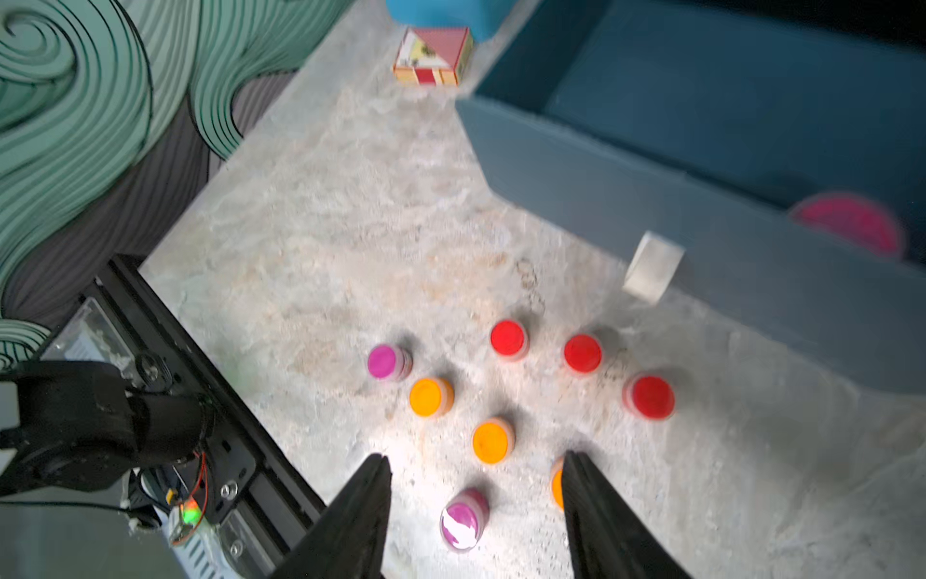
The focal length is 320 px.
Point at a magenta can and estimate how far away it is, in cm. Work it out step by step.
Position in the image: (464, 515)
Opposite edges: (443, 509), (483, 529)
Size in the image = √((483 - 443)² + (529 - 509)²) = 45 px
Real size ≈ 3.3 cm
Depth = focal length × real size / size in the image = 320 × 3.3 / 45 = 23.5 cm
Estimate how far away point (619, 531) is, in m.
0.07
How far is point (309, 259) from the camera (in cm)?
39.9
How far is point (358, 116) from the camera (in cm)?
45.0
